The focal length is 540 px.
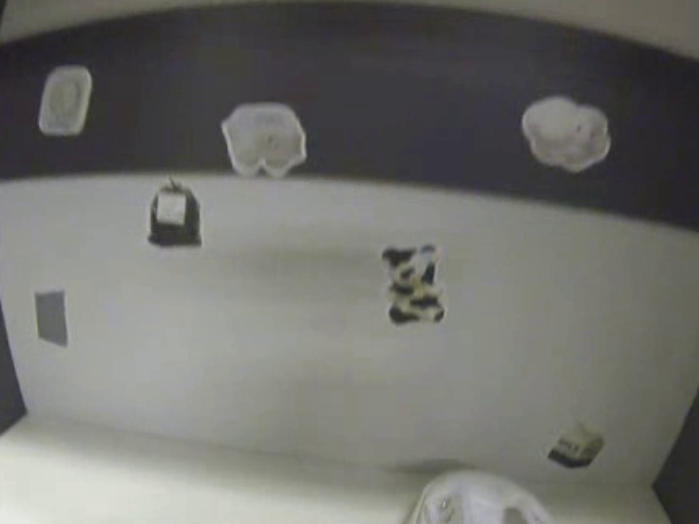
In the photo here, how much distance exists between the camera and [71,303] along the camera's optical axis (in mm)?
331

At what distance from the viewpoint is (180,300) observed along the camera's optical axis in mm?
321

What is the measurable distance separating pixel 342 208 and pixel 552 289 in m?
0.13

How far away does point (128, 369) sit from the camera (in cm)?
33.9

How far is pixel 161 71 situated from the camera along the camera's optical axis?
28.7cm

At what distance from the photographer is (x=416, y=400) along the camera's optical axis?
317 millimetres

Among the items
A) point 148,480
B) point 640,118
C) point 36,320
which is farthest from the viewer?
point 36,320

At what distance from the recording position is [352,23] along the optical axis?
10.66 inches

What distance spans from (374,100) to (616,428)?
0.912ft

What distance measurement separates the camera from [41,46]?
0.28 meters

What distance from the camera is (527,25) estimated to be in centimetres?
25.8

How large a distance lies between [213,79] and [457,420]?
28.1 cm

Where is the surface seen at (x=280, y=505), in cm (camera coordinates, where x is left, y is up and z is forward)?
(4.3, -16.4, 28.4)

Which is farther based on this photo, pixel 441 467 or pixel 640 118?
pixel 441 467

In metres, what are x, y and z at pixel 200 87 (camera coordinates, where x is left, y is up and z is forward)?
(0.086, 0.119, 0.288)

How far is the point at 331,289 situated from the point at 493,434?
0.15 meters

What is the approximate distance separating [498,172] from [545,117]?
0.151ft

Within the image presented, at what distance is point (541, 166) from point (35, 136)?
31.6 centimetres

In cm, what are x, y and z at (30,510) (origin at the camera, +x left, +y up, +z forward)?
(20.4, -16.2, 25.0)

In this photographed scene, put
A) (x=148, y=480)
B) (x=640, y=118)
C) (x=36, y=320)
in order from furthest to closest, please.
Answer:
(x=36, y=320)
(x=148, y=480)
(x=640, y=118)

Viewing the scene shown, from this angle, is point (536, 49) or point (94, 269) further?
point (94, 269)

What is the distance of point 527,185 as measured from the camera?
0.916 feet

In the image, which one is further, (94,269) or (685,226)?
(94,269)
